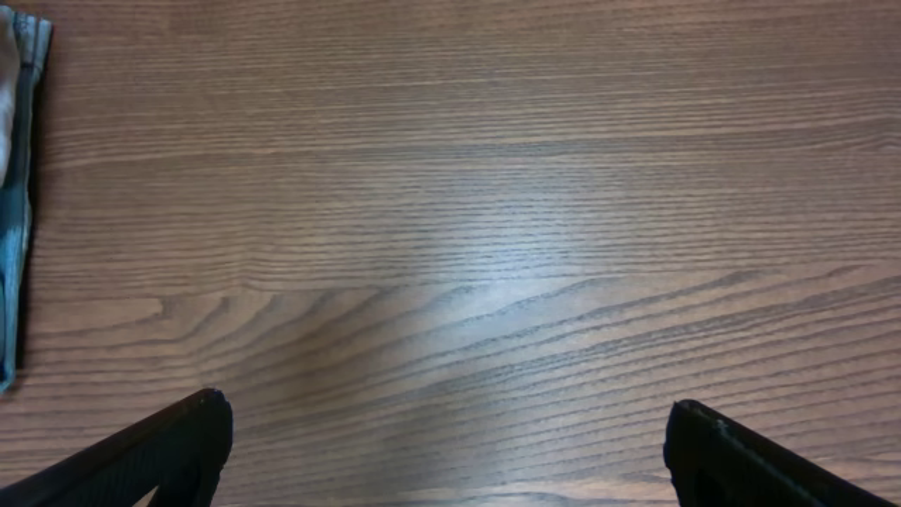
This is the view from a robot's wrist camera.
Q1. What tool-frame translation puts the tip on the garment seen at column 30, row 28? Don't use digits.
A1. left by two hundred sixty millimetres, then up by seventy-four millimetres, then forward by two hundred forty-two millimetres

